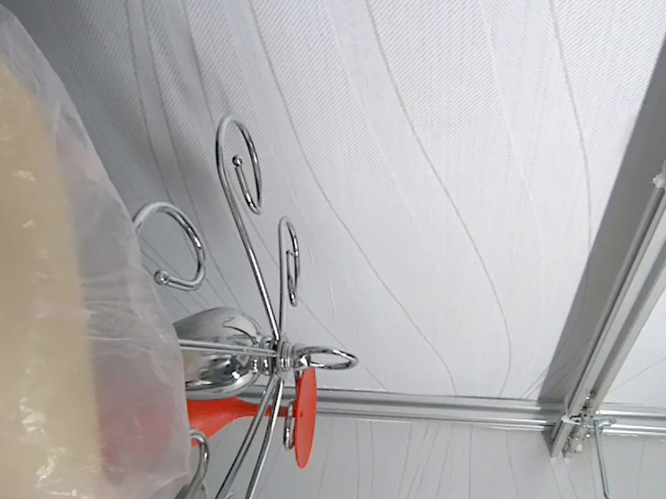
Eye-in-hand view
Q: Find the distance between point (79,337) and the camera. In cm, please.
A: Point (79,337) sits about 21 cm away.
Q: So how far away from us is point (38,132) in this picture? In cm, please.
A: Around 20 cm.
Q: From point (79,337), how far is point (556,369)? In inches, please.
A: Somewhere around 27 in.
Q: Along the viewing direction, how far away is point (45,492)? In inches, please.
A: It's about 8 in away.
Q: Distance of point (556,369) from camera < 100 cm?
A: yes
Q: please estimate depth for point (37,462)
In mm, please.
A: I'd say 204 mm.
